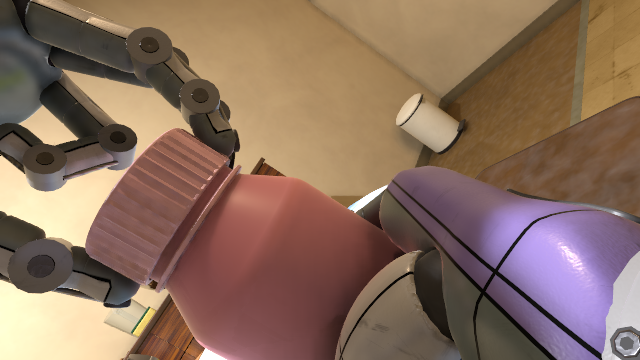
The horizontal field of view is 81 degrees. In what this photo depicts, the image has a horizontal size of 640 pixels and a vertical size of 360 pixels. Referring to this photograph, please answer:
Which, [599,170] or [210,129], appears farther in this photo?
[599,170]

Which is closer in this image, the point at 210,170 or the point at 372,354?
the point at 372,354

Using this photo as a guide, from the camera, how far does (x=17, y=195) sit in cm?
161.0

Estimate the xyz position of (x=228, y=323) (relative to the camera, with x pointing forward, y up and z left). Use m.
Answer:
(0.112, -0.043, 0.027)

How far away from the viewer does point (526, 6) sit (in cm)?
220.3

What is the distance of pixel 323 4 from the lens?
2752mm

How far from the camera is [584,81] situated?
5.262 ft

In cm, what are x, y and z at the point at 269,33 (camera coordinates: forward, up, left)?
(251.2, 98.1, 33.8)

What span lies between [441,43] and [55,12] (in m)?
2.79

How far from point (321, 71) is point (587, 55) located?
1.49m

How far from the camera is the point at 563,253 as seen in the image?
60 millimetres

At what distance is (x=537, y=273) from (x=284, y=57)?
8.448 ft

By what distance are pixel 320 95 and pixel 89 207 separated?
4.846 ft

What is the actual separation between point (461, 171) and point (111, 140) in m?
2.15

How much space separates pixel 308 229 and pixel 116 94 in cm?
215.7

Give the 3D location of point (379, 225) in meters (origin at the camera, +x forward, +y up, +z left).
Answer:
(0.153, -0.019, -0.024)

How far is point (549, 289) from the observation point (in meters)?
0.06

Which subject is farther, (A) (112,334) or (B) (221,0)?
(B) (221,0)

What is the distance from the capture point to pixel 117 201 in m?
0.11

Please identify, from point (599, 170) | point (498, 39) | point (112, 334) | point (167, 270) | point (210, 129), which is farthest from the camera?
point (498, 39)

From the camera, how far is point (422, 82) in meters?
2.91

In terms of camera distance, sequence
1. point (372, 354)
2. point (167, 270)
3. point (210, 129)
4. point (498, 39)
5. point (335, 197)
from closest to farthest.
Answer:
1. point (372, 354)
2. point (167, 270)
3. point (210, 129)
4. point (335, 197)
5. point (498, 39)

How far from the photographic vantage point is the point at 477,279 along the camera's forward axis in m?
0.07
